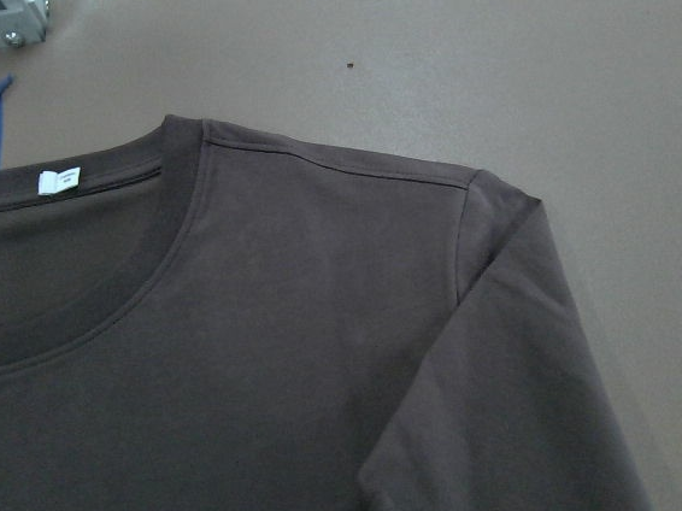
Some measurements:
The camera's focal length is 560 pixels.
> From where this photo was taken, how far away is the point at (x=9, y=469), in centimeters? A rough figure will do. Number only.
21
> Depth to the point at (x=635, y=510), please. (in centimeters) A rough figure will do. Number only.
20
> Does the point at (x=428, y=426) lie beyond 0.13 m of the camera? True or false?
true
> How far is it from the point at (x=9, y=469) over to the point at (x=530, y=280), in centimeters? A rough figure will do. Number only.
22
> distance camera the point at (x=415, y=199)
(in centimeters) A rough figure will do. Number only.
26
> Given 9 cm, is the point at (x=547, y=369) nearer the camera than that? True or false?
false
